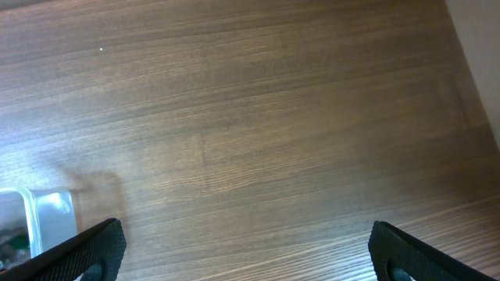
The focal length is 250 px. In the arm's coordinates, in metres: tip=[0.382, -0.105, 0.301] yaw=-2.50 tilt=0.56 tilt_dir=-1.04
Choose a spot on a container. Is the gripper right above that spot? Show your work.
Container: at (37, 211)
Spot straight below the gripper: (234, 187)
Error right in the image: about -0.241 m
Error up in the image: about -0.026 m
Image right, in the arm's axes = (cos(yaw), sin(yaw)) = (cos(-2.50), sin(-2.50)) = (-0.801, -0.598)
Image up, in the arm's axes = (-sin(yaw), cos(yaw)) = (0.598, -0.801)
Move = error right * image right + error up * image up = -0.241 * (-0.801, -0.598) + (-0.026) * (0.598, -0.801) = (0.177, 0.165) m
Goal = tip + move = (0.382, -0.105) + (0.177, 0.165) = (0.559, 0.060) m
Distance to move = sqrt(0.177^2 + 0.165^2) = 0.242 m
Lined up (within 0.02 m)? 0.242 >= 0.02, so no
